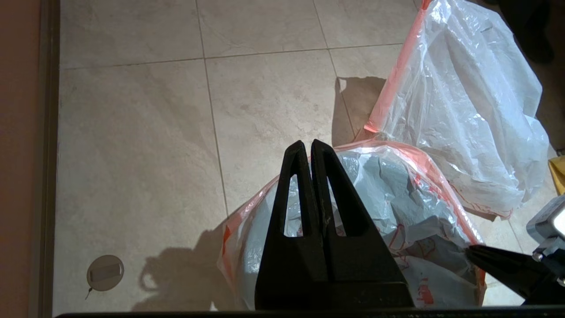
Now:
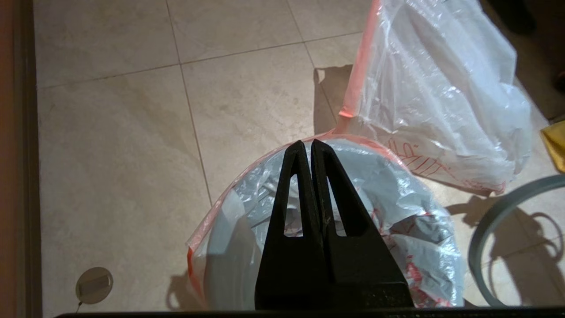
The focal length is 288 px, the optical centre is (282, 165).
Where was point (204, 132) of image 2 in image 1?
[223, 130]
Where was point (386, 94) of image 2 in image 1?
[413, 115]
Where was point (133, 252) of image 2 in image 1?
[145, 243]
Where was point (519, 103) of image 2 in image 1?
[539, 136]
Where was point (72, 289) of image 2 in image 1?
[83, 274]
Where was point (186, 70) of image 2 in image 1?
[210, 65]
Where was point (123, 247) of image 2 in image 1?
[136, 237]
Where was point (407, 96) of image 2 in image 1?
[434, 119]
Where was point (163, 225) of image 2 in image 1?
[177, 218]
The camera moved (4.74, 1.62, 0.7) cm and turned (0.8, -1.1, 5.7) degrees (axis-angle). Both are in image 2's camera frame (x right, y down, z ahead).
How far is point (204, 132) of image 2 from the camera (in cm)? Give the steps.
In image 1: (223, 130)
Lens distortion: small
With the camera's turn undone = (223, 130) rotated by (-0.8, 1.1, -5.7) degrees = (226, 140)
Parallax in x = 226 − 204 = 22 px
Pixels from centre = 226 − 282 = -56 px
Depth = (focal length × move right − pixels from centre × move ahead) / parallax = (288 × 4.74 − (-56) × 0.7) / 22 = (1365.12 − (-39.2)) / 22 = 1404.32 / 22 = 63.8 cm
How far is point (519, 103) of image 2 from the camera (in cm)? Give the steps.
In image 1: (539, 136)
Lens distortion: small
With the camera's turn undone = (539, 136) rotated by (-0.8, 1.1, -5.7) degrees = (545, 114)
Parallax in x = 545 − 519 = 26 px
Pixels from centre = 545 − 282 = 263 px
Depth = (focal length × move right − pixels from centre × move ahead) / parallax = (288 × 4.74 − 263 × 0.7) / 26 = (1365.12 − 184.1) / 26 = 1181.02 / 26 = 45.4 cm
